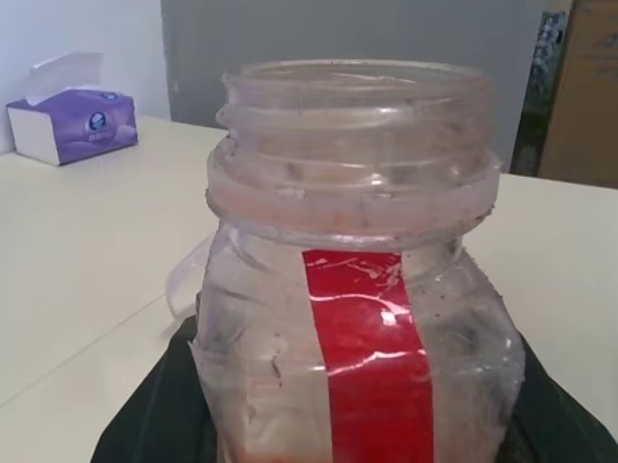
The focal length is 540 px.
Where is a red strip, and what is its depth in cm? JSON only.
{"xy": [379, 386], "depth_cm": 5.8}
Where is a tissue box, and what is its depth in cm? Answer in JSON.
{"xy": [82, 123], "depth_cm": 61.4}
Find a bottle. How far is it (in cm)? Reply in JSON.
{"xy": [359, 348], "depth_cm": 6.0}
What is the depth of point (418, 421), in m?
0.059
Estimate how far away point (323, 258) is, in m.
0.066
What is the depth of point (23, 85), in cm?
58.3
